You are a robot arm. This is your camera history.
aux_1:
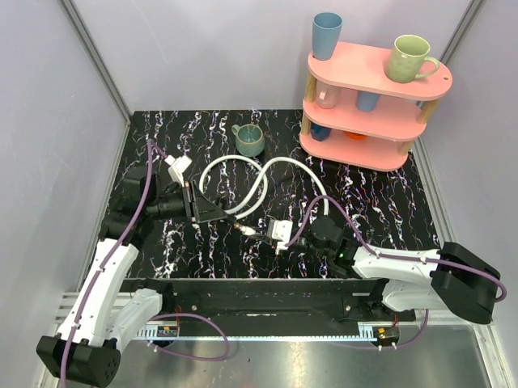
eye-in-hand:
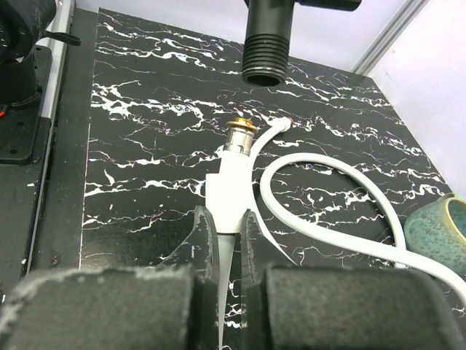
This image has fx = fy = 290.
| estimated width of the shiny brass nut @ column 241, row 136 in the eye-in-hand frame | 1.2 cm |
